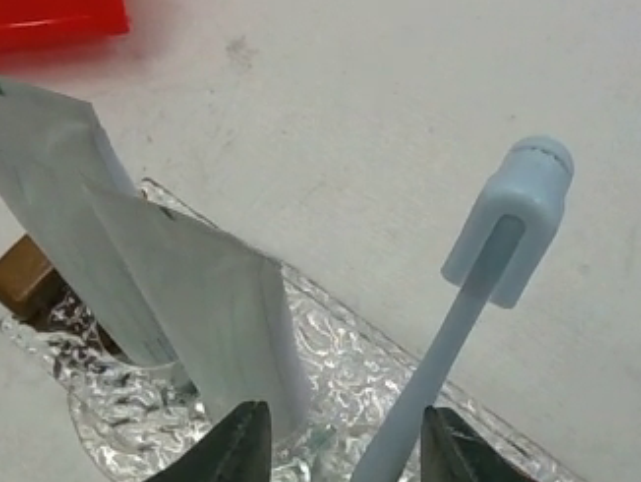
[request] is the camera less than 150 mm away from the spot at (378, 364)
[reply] No
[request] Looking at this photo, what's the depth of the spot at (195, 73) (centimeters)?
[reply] Roughly 40.4 cm from the viewpoint.
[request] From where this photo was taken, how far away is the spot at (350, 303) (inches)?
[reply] Roughly 13.3 in.
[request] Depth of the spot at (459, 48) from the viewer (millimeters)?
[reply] The camera is 402 mm from the spot at (459, 48).
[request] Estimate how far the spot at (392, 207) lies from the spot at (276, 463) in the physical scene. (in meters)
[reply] 0.130 m
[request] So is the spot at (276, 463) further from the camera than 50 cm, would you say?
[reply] No
